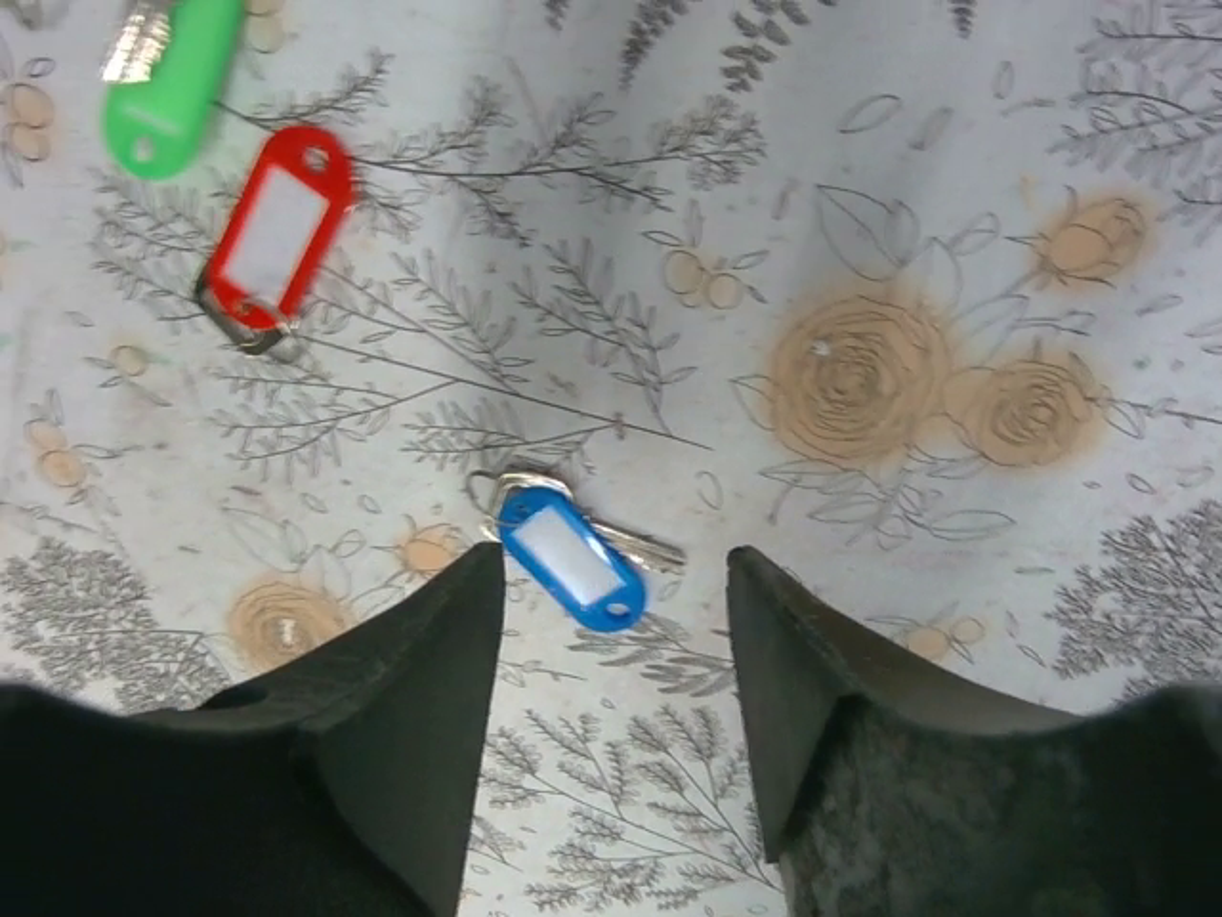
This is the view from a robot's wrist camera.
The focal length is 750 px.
Query: If the red-tagged key @ (298,191) and the blue tag @ (545,530) exchange spots in this image, where does the red-tagged key @ (298,191) sit relative to the blue tag @ (545,530), right or left?
(A) right
(B) left
Result: A
Query: In a left-right mirrored copy of this photo, which side shows the red-tagged key @ (298,191), left or right?
(A) right
(B) left
Result: A
Query: If you slide a sheet of paper down over the printed photo from its top edge, which of the blue tag @ (545,530) or the red-tagged key @ (298,191) gets hidden first?
(A) the red-tagged key
(B) the blue tag
Result: A
